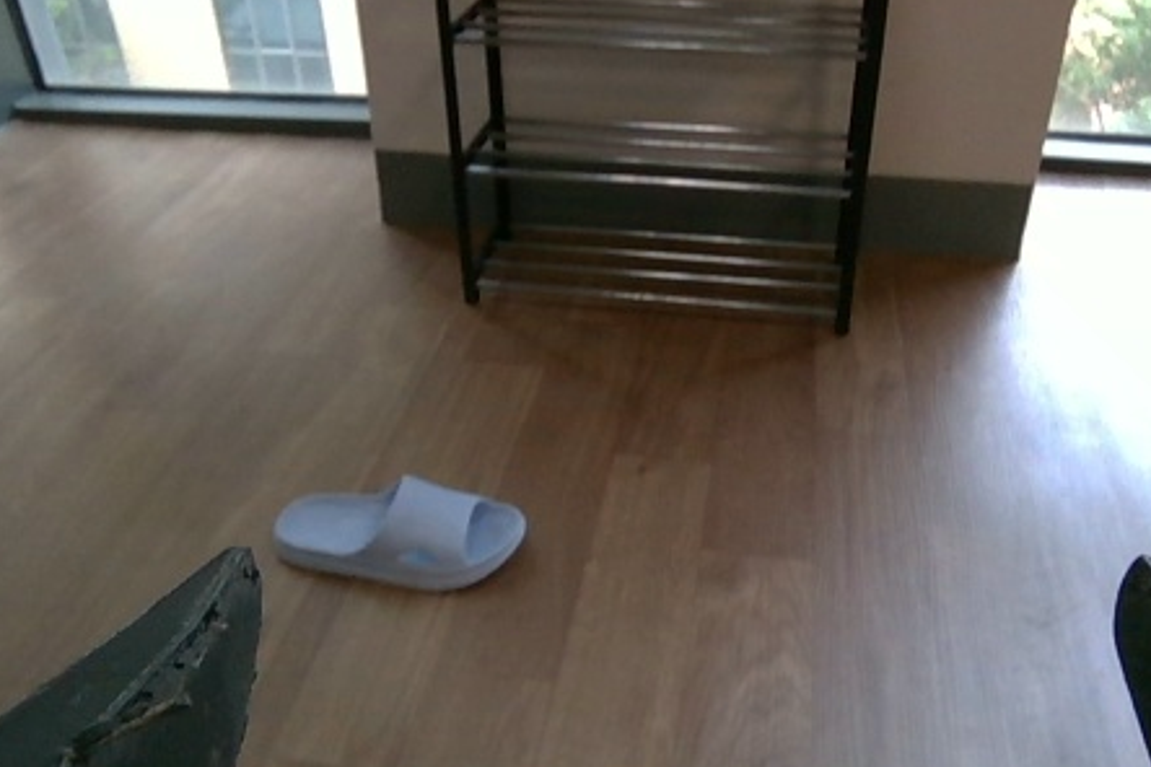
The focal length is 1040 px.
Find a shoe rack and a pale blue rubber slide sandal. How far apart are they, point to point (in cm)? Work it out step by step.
Shoe rack: at (740, 273), depth ~ 134.1 cm
Pale blue rubber slide sandal: at (423, 535), depth ~ 87.4 cm
Difference in the image plane ~ 41.7 cm
Depth difference = 134.1 - 87.4 = 46.7 cm
Distance = sqrt(difference in the image plane**2 + depth difference**2) = sqrt(41.7**2 + 46.7**2) = 62.6 cm
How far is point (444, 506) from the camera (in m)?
0.883
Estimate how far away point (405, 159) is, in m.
1.432
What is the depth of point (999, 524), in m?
0.924
